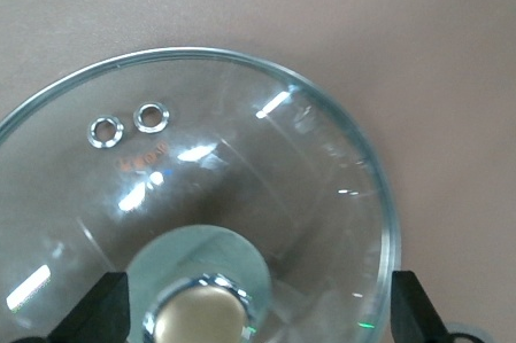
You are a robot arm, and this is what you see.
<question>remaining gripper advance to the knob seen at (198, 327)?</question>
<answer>Around 0.7 in to go.</answer>
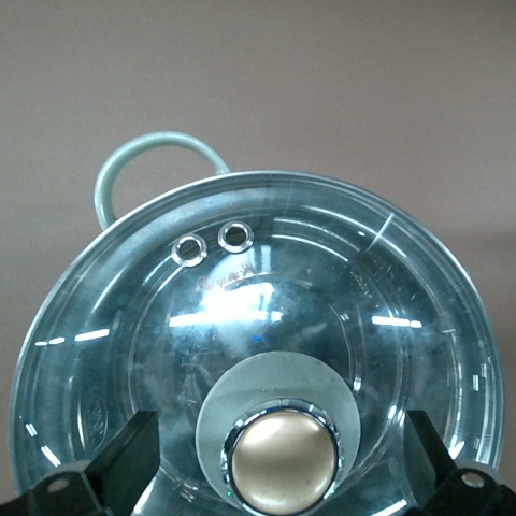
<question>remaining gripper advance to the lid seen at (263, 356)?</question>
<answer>Around 0.6 in to go.</answer>
